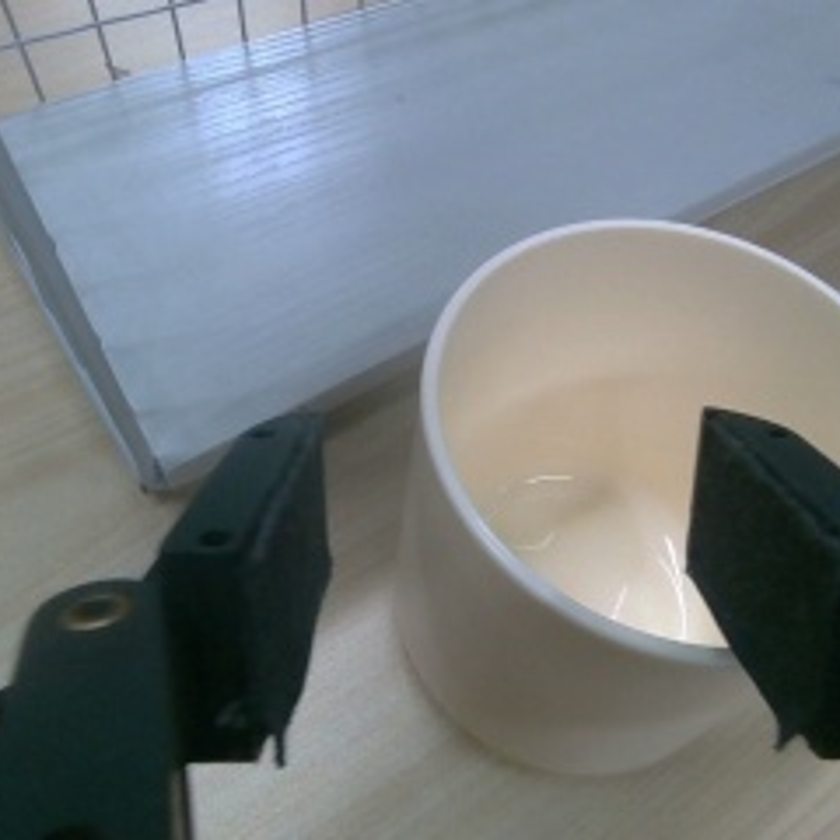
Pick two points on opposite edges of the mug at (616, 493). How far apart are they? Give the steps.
Physical size ≈ 11.5 cm
Edge pixels: (415, 672), (839, 295)
Apparent size = √((839 - 415)² + (672 - 295)²) = 567 px
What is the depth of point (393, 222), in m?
0.242
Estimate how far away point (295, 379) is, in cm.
20.5
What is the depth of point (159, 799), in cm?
4.9
